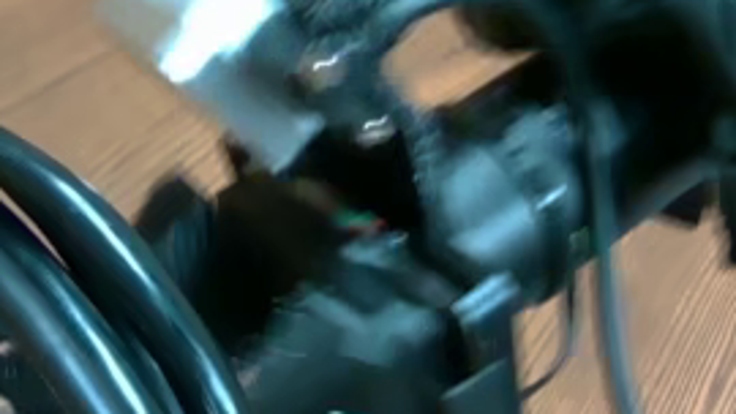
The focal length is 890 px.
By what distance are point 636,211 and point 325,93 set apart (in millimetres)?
109

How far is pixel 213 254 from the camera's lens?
0.734 feet

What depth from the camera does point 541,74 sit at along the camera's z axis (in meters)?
0.236

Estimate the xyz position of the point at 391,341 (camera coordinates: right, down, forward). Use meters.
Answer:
(0.004, 0.027, 0.178)

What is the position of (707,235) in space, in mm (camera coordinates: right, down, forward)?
(326, 30, 904)

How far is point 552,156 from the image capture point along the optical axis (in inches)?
8.87

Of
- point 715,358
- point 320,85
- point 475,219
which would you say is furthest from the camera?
point 715,358

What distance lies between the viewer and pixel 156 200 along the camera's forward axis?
0.224 metres

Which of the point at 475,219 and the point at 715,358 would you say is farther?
the point at 715,358

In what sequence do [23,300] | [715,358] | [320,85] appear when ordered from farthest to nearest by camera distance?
1. [715,358]
2. [320,85]
3. [23,300]

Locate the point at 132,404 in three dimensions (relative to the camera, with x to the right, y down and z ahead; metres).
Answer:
(-0.022, 0.018, 0.079)

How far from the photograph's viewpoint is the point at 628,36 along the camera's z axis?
0.750 feet

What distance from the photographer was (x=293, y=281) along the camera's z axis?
0.201 metres

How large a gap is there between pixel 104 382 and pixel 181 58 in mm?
92

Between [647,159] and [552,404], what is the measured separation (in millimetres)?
500

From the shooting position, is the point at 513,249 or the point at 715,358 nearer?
the point at 513,249

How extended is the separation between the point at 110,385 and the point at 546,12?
0.164m

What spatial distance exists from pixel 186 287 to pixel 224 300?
12 mm

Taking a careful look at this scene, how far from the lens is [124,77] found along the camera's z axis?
0.756 meters

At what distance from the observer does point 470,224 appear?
0.693 feet

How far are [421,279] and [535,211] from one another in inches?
1.66

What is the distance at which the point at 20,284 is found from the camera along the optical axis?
0.083m
